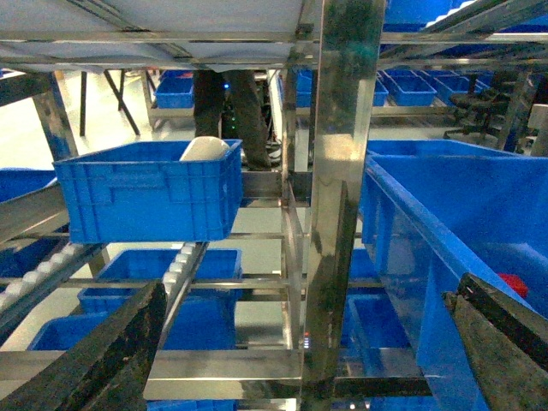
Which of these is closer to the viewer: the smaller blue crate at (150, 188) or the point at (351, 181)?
the point at (351, 181)
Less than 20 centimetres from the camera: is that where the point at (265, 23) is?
no
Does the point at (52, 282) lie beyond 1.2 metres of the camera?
no
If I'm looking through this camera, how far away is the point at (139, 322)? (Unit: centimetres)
8.8 centimetres
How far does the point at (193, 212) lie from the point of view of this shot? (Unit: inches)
26.3 inches
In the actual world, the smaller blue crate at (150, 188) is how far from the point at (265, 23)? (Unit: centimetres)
37.6 centimetres
